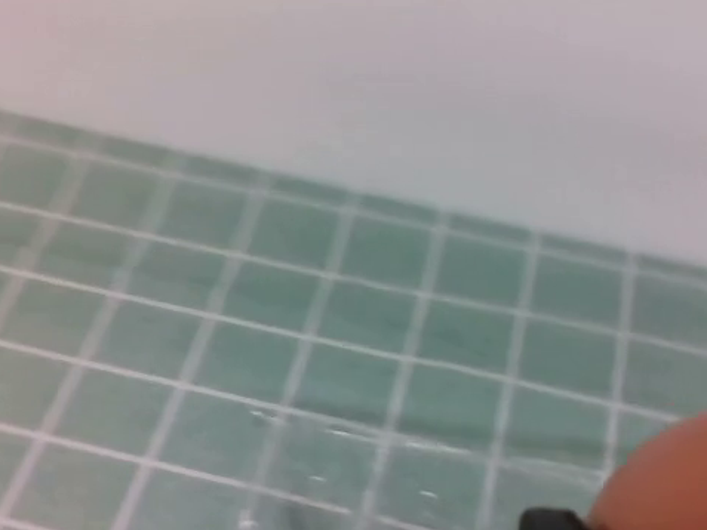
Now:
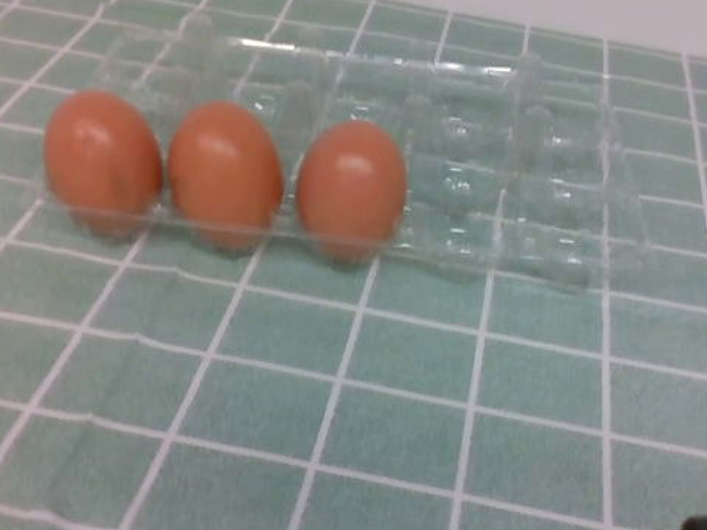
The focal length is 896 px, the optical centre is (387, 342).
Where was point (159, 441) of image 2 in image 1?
out of view
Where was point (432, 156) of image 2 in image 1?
out of view
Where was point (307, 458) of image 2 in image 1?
out of view
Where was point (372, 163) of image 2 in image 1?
out of view
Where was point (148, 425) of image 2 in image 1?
out of view
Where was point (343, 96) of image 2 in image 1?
[508, 454]
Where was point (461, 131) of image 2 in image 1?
hidden
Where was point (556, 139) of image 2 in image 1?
out of view
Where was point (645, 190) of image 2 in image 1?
out of view
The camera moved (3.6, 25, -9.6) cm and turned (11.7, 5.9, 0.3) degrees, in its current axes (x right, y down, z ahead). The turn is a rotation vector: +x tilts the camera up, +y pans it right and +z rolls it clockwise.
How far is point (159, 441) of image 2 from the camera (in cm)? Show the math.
In image 1: out of view, so can't triangulate
Depth: about 28.9 cm
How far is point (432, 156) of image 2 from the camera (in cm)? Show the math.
In image 1: out of view, so can't triangulate
Depth: about 42.9 cm
